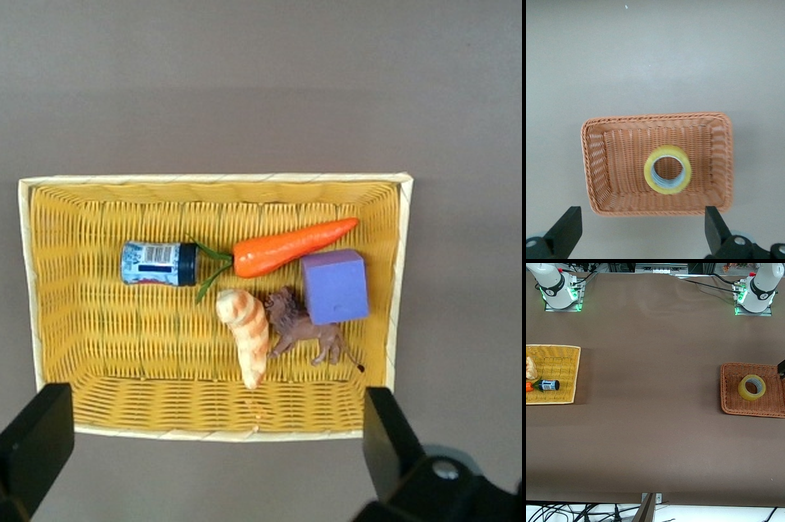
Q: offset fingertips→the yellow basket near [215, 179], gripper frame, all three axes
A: 2.4 cm left, 6.0 cm up and 29.8 cm forward.
